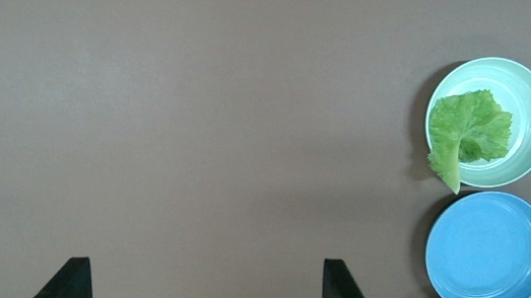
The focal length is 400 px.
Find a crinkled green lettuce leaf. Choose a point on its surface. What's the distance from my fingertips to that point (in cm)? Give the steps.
Where the fingertips would meet: at (207, 281), depth ≈ 16.4 cm
Crinkled green lettuce leaf: at (469, 129), depth ≈ 60.1 cm
Forward = object depth − fingertip depth = 60.1 − 16.4 = 43.7 cm
Right of the fingertips ≈ 37.6 cm
Down from the fingertips ≈ -6.8 cm
Distance = √(forward² + right² + down²) = √(43.7² + 37.6² + (-6.8)²) = 58.0 cm
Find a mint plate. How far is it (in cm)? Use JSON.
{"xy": [525, 100], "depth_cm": 60.3}
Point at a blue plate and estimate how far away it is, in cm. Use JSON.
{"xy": [488, 252], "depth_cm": 62.6}
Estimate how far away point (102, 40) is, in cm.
59.7
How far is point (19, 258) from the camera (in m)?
0.614
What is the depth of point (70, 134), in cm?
60.5
